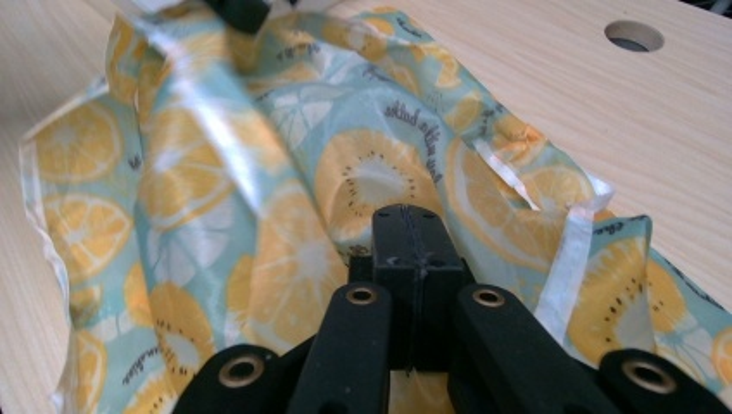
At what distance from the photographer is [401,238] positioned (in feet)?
0.287

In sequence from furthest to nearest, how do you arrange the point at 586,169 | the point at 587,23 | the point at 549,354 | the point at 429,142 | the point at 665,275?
1. the point at 587,23
2. the point at 586,169
3. the point at 665,275
4. the point at 429,142
5. the point at 549,354

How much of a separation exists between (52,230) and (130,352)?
3.97 inches

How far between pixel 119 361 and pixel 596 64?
398mm

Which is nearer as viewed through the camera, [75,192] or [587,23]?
[75,192]

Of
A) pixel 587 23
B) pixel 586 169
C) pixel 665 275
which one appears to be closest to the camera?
pixel 665 275

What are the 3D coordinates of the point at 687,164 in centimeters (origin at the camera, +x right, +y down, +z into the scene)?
(22.3, -2.9, 25.7)

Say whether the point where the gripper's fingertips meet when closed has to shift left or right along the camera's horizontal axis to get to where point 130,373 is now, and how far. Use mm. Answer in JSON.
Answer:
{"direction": "left", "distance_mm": 122}

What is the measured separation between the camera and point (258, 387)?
53mm

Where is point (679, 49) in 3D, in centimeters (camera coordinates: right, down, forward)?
(27.4, -13.8, 32.6)

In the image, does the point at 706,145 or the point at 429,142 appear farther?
the point at 706,145

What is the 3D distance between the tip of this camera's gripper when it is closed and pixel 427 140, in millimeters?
69

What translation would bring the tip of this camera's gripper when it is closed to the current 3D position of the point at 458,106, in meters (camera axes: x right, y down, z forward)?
(0.054, -0.075, 0.143)

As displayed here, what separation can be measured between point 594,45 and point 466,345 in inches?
14.45

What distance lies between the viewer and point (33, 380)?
197mm

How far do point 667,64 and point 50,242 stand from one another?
1.558ft

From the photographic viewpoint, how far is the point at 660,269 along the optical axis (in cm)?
20.7

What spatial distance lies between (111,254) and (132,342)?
0.184 ft

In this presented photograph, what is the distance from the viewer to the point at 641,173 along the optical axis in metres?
0.254

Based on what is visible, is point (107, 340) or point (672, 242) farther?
point (672, 242)

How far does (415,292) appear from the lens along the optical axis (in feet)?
0.253

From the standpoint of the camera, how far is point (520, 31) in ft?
1.137

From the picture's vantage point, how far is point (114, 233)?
0.706 feet

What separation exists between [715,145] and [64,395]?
0.431 m

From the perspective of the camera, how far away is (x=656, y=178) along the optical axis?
0.826 feet

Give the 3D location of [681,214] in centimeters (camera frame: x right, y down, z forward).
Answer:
(20.0, 0.5, 23.6)

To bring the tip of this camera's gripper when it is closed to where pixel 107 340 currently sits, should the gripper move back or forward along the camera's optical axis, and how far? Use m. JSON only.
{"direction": "forward", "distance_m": 0.077}
